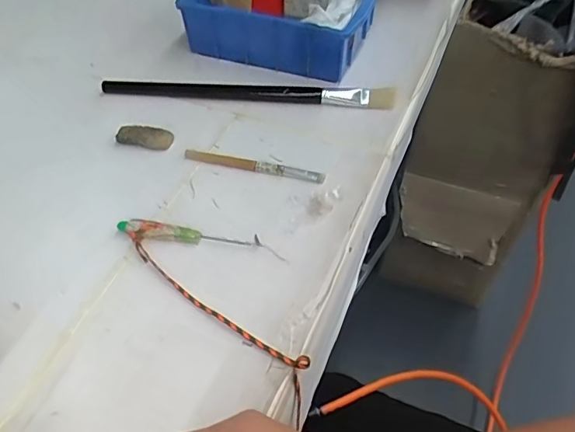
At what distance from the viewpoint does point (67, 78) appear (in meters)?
0.562

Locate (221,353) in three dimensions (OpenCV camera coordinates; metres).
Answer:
(-0.045, 0.093, 0.339)

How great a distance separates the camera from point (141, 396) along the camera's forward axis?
12.78 inches

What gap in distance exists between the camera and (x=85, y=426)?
31.3 centimetres

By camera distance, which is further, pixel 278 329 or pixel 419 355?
pixel 419 355

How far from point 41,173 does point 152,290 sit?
0.185 meters

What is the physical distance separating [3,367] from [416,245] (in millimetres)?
869

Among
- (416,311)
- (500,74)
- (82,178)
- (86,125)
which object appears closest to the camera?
(82,178)

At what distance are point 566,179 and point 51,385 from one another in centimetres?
87.7

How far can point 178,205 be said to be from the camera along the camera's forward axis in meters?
0.426

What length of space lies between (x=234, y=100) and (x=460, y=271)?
79.2 centimetres

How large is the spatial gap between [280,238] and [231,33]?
260mm

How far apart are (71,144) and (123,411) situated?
0.912 feet

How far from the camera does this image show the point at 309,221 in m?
0.411

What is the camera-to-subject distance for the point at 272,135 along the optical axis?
0.488 metres

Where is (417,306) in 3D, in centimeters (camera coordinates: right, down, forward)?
(33.9, 23.6, 130.7)

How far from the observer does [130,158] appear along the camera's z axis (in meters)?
0.469

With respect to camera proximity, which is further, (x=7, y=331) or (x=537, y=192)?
(x=537, y=192)

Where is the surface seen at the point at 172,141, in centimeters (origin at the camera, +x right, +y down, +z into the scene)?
(-10.9, -7.0, 47.3)

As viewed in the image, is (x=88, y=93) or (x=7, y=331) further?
(x=88, y=93)

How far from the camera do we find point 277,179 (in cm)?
44.2

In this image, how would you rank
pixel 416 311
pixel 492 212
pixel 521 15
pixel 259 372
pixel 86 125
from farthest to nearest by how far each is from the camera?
pixel 416 311 > pixel 492 212 > pixel 521 15 > pixel 86 125 > pixel 259 372

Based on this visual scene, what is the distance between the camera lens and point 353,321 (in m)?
1.351
